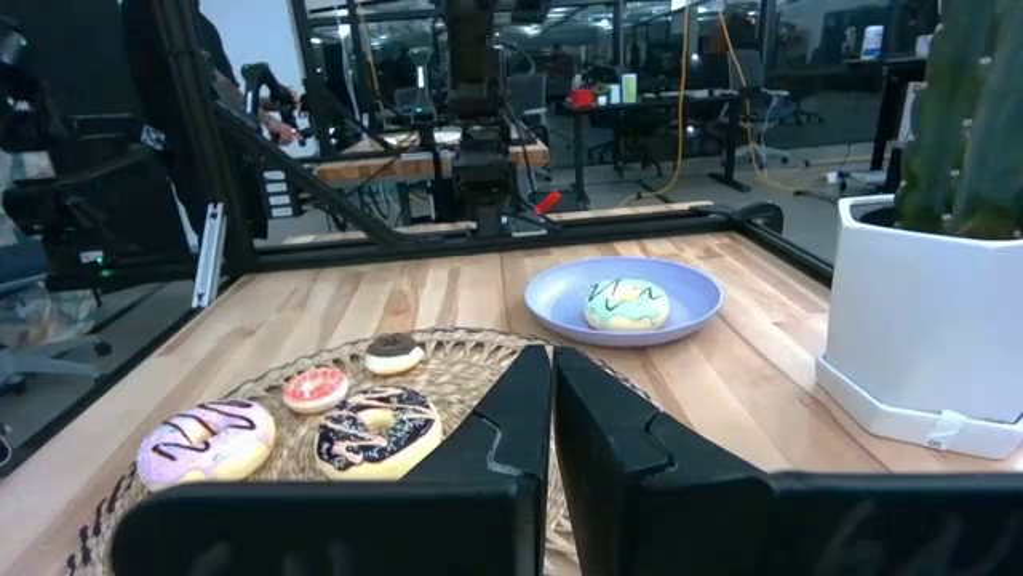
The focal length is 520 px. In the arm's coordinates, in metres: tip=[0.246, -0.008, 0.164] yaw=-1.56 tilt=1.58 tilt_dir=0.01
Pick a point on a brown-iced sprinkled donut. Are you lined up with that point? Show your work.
Brown-iced sprinkled donut: pixel (392, 352)
Spot straight below the gripper: below the image
Offset right in the image ≈ -0.127 m
Offset up in the image ≈ 0.305 m
Image right, in the arm's axes = (cos(yaw), sin(yaw)) = (cos(-1.56), sin(-1.56)) = (0.011, -1.000)
Image up, in the arm's axes = (-sin(yaw), cos(yaw)) = (1.000, 0.011)
Move = offset right * image right + offset up * image up = -0.127 * (0.011, -1.000) + 0.305 * (1.000, 0.011) = (0.304, 0.130) m
Target = tip + move = (0.246, -0.008) + (0.304, 0.130) = (0.550, 0.122) m
Length of the move = sqrt(0.304^2 + 0.130^2) = 0.331 m
Lined up (within 0.02 m)? 0.331 >= 0.02, so no
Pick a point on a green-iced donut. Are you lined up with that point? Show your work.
Green-iced donut: pixel (627, 301)
Spot straight below the gripper: below the image
Offset right in the image ≈ 0.087 m
Offset up in the image ≈ 0.359 m
Image right, in the arm's axes = (cos(yaw), sin(yaw)) = (cos(-1.56), sin(-1.56)) = (0.011, -1.000)
Image up, in the arm's axes = (-sin(yaw), cos(yaw)) = (1.000, 0.011)
Move = offset right * image right + offset up * image up = 0.087 * (0.011, -1.000) + 0.359 * (1.000, 0.011) = (0.360, -0.083) m
Target = tip + move = (0.246, -0.008) + (0.360, -0.083) = (0.606, -0.091) m
Length of the move = sqrt(0.360^2 + (-0.083)^2) = 0.369 m
Lined up (within 0.02 m)? 0.369 >= 0.02, so no
